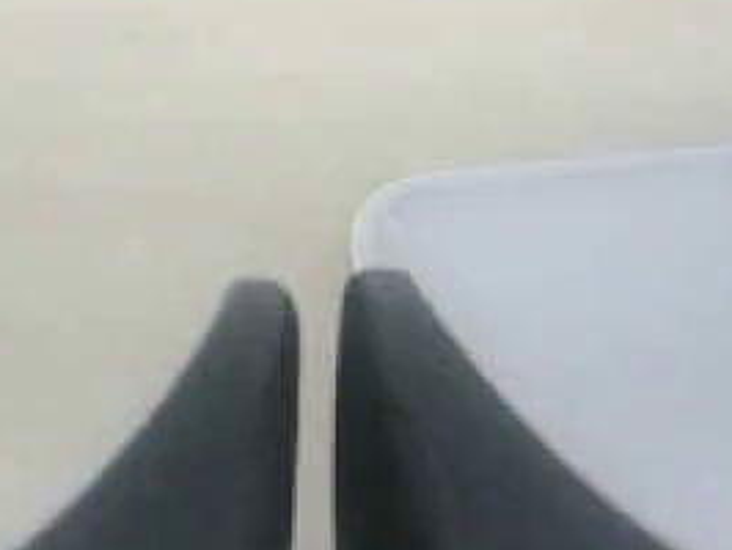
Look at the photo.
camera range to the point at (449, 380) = 0.097m
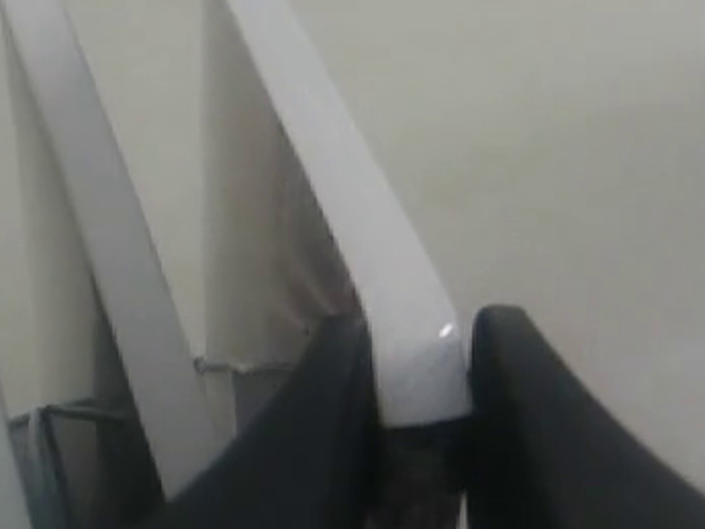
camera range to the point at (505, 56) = 0.506m
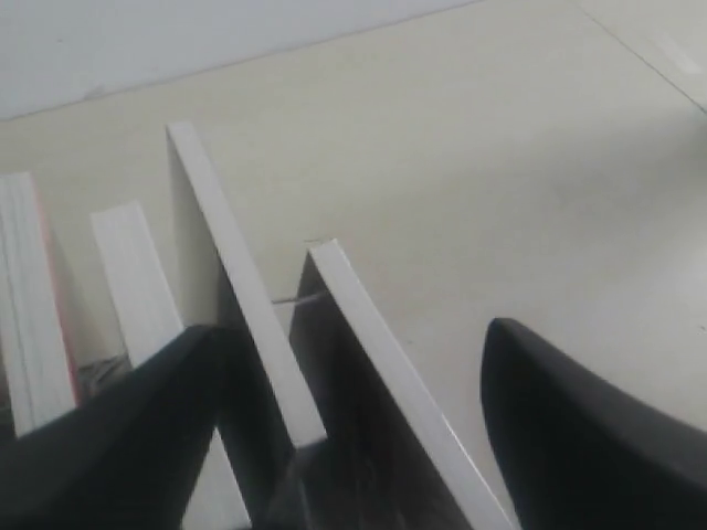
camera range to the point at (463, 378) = 0.398m
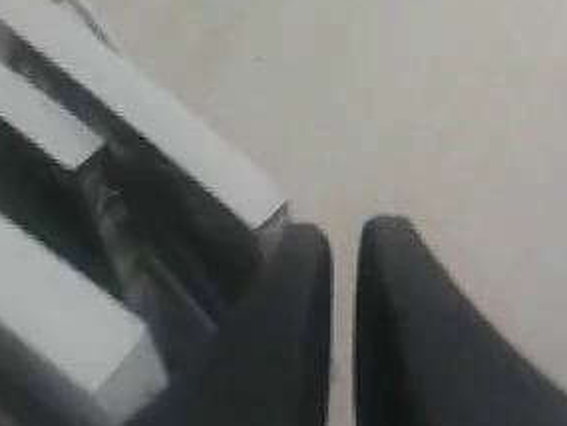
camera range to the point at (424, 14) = 0.475m
